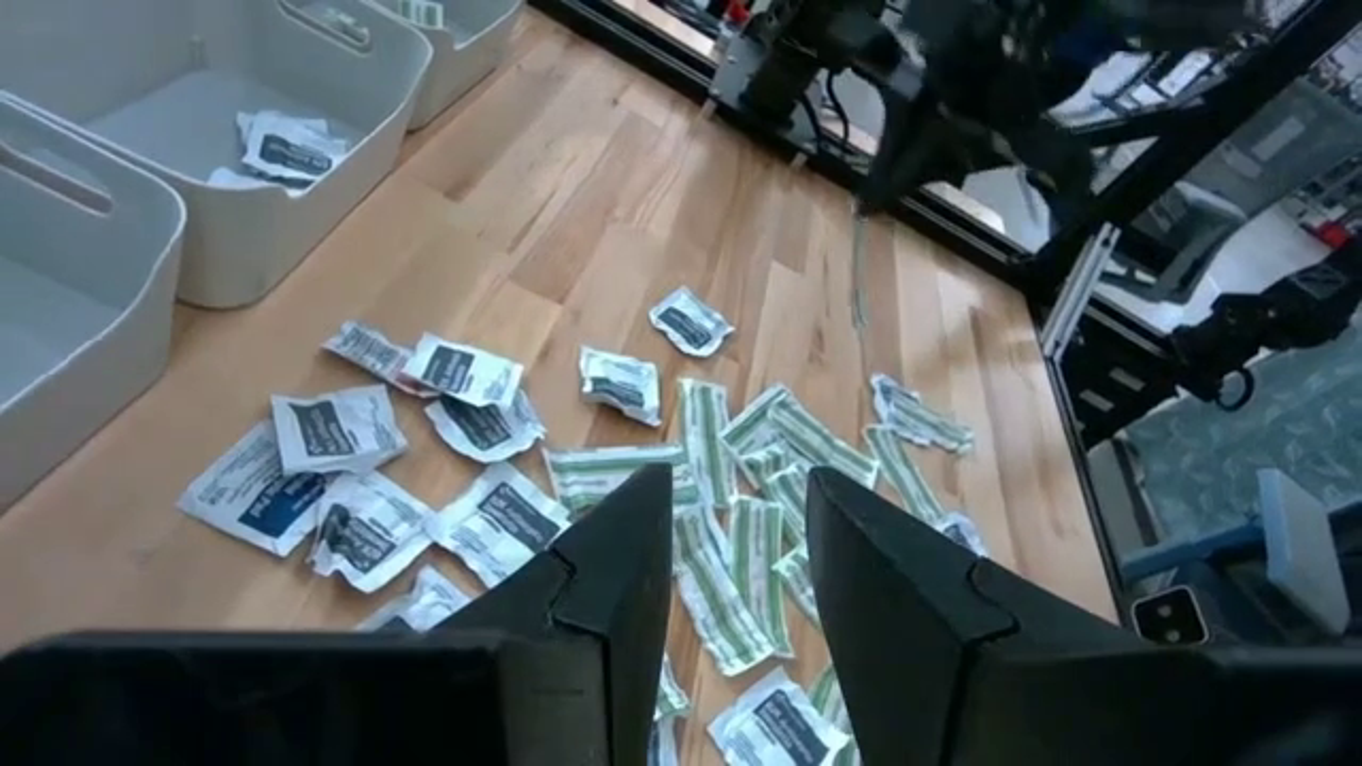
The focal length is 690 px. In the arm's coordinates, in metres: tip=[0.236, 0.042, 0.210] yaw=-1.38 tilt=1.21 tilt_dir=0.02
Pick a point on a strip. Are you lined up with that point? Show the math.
Strip: at (754, 520)
Where the gripper would land if lowered vertically: below the picture
Error right in the picture ≈ 0.121 m
Error up in the picture ≈ 0.168 m
Picture right, in the arm's axes = (cos(yaw), sin(yaw)) = (cos(-1.38), sin(-1.38)) = (0.190, -0.982)
Picture up, in the arm's axes = (-sin(yaw), cos(yaw)) = (0.982, 0.190)
Move = error right × picture right + error up × picture up = 0.121 × (0.190, -0.982) + 0.168 × (0.982, 0.190) = (0.188, -0.087) m
Target = tip + move = (0.236, 0.042) + (0.188, -0.087) = (0.424, -0.045) m
Length of the move = √(0.188² + (-0.087)²) = 0.207 m
Lined up (within 0.02 m)? 0.207 ≥ 0.02, so no
